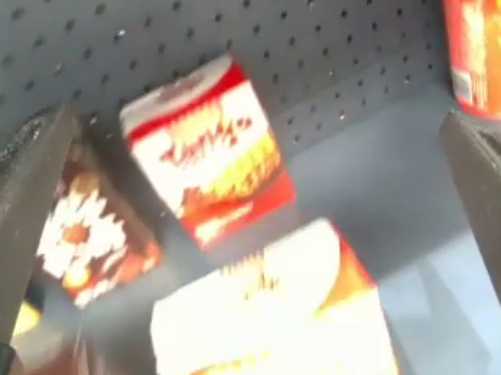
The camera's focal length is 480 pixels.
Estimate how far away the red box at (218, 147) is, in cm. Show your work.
Actual size ≈ 10.0 cm
Edge pixels: (151, 182), (267, 123)
Size in the image = √((267 − 151)² + (182 − 123)²) = 130 px
Distance from the camera = focal length × actual size ÷ size in the image = 480 × 10.0 ÷ 130 = 36.9 cm
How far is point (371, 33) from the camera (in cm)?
41.2
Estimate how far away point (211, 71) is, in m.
0.357
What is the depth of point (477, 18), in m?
0.350
